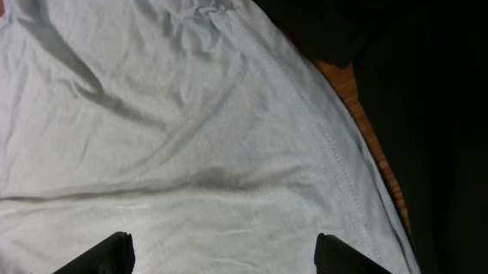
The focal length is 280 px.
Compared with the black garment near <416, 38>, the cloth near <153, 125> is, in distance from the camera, farther.
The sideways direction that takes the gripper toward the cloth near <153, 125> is left.
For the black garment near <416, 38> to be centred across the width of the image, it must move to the left.
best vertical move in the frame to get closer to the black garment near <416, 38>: up
